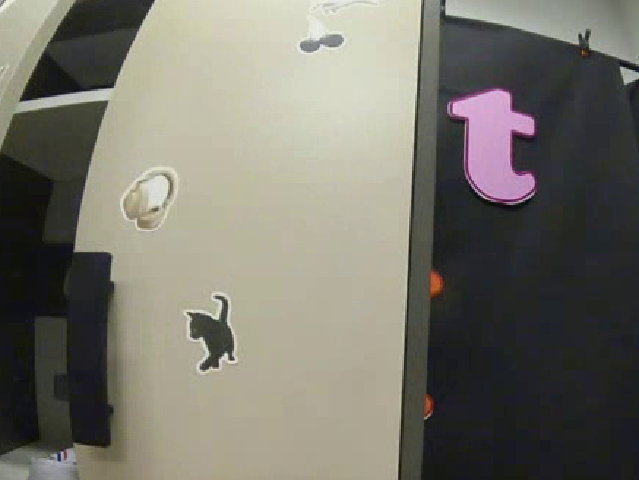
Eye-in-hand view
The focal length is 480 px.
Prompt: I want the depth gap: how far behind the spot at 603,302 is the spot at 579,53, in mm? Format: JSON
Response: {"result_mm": 244}

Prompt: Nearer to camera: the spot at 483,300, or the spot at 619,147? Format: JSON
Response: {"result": "spot at 483,300"}

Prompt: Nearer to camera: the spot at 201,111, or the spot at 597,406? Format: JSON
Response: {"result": "spot at 201,111"}

